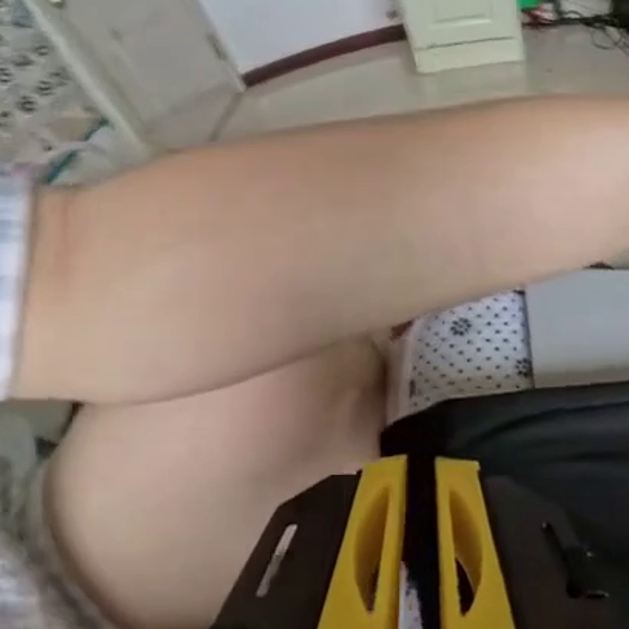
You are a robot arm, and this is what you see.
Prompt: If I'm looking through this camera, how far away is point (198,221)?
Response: roughly 5.6 inches

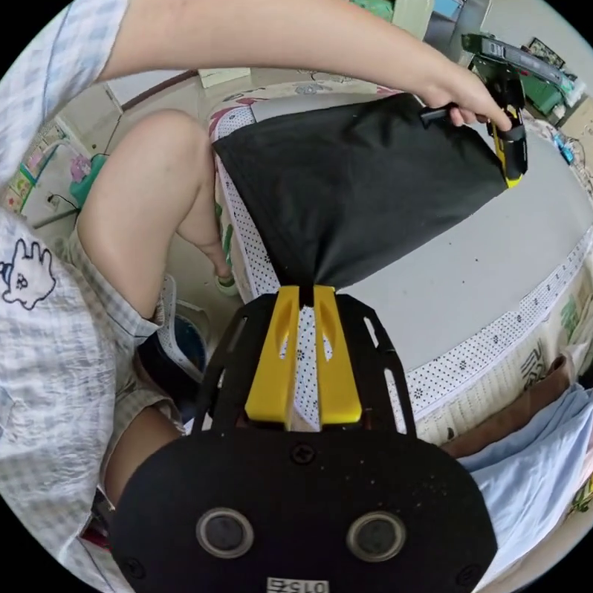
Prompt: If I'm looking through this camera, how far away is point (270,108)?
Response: roughly 10.0 inches

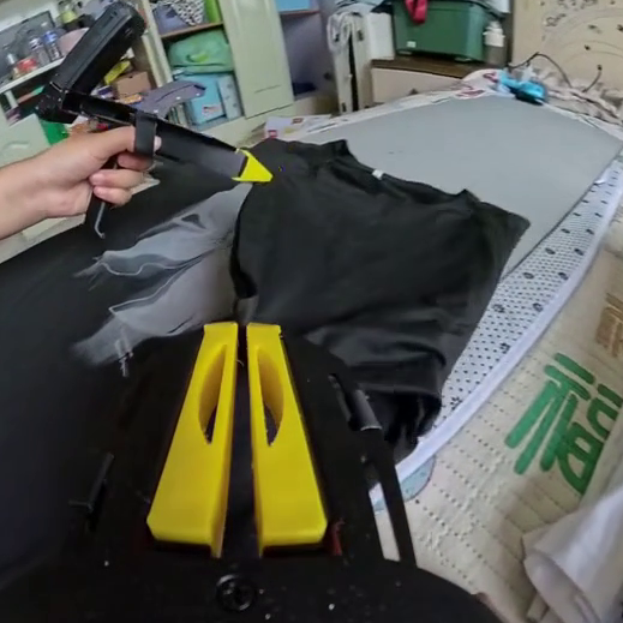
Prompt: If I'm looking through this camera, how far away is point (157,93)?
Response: roughly 53.2 inches

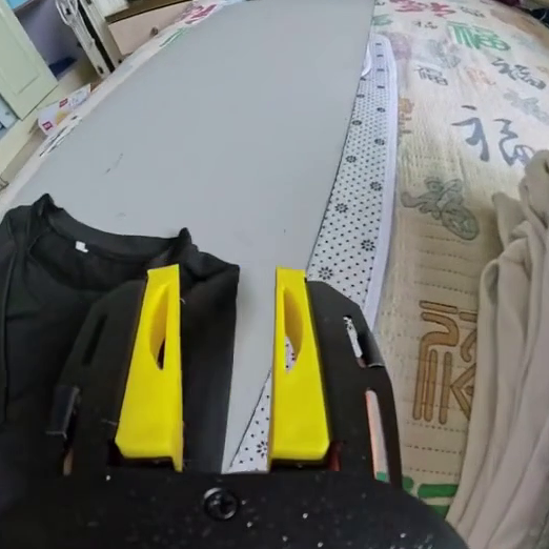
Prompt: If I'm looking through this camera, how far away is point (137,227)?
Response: roughly 10.3 inches

